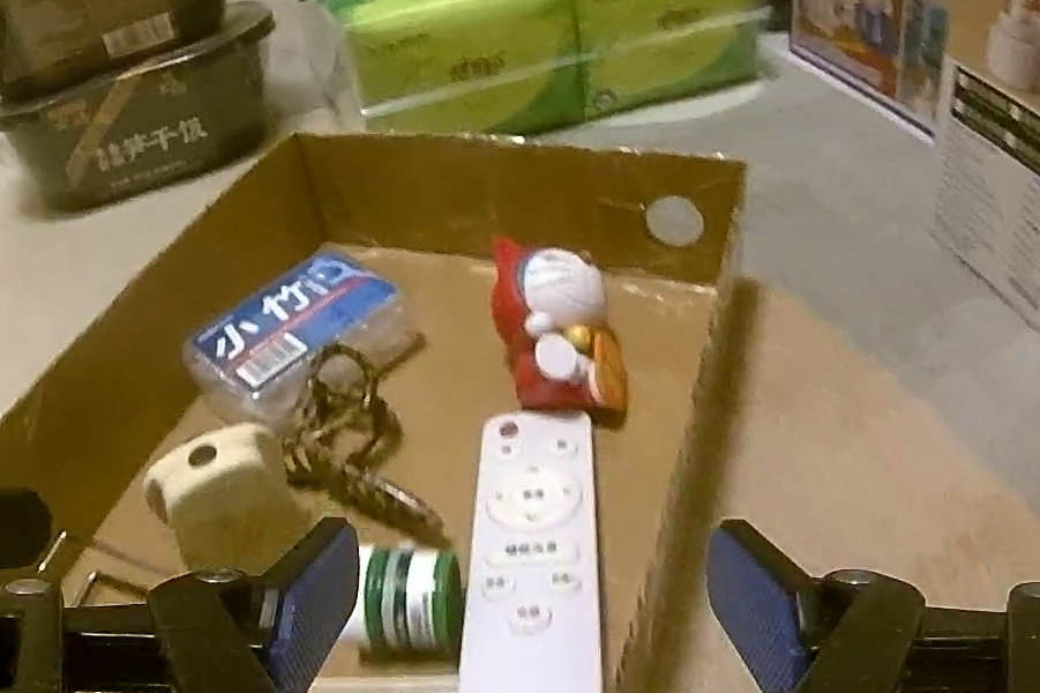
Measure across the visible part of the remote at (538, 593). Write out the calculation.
True size ≈ 3.9 cm
Opposite edges: (467, 588), (602, 599)
Apparent size = √((602 - 467)² + (599 - 588)²) = 135 px
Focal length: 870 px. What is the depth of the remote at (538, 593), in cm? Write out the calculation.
Depth = focal length · true size / apparent size = 870 · 3.9 / 135 = 25.1 cm
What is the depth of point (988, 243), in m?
0.346
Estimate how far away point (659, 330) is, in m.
0.348
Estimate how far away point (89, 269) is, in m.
0.442
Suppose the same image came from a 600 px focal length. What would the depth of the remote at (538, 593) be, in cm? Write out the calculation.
Depth = focal length · true size / apparent size = 600 · 3.9 / 135 = 17.3 cm
